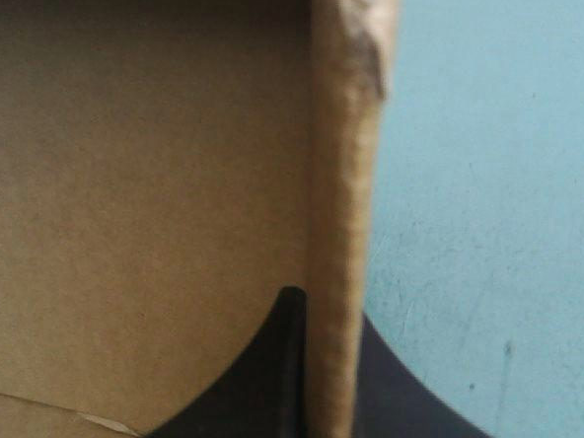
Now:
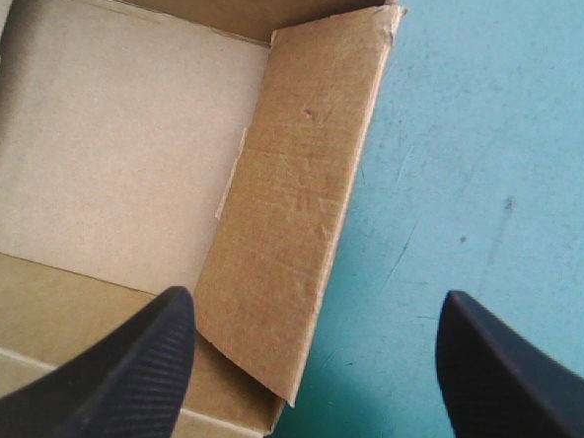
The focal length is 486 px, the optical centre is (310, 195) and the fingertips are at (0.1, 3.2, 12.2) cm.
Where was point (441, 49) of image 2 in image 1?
[424, 218]
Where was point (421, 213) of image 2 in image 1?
[429, 364]
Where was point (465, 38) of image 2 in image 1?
[443, 207]
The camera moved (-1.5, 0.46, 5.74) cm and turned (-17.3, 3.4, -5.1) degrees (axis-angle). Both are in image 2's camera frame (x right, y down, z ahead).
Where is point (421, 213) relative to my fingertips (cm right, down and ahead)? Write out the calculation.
Match in image 1: (429, 364)
Lens distortion: small
Without the rotation = (429, 364) rotated by (17.3, -3.4, 5.1) degrees = (385, 218)
Disparity in x = 385 - 421 = -36 px
Pixels from centre = 385 - 310 = 75 px
Depth = (focal length * move right - pixels from centre * move ahead) / disparity = (486 * (-1.5) - 75 * 5.74) / (-36) = (-729 - 430.5) / (-36) = -1159.5 / (-36) = 32.2 cm
Right of the camera = (x - centre x) * depth / focal length = (421 - 310) * 32.2 / 486 = 7.4 cm
Down from the camera = (y - centre y) * depth / focal length = (213 - 195) * 32.2 / 486 = 1.2 cm
From the fingertips = (right, down, depth) - fingertips = (7.4, 1.2, 32.2) - (0.1, 3.2, 12.2) = (7.3, -2.0, 20.0) cm
Between the fingers? no
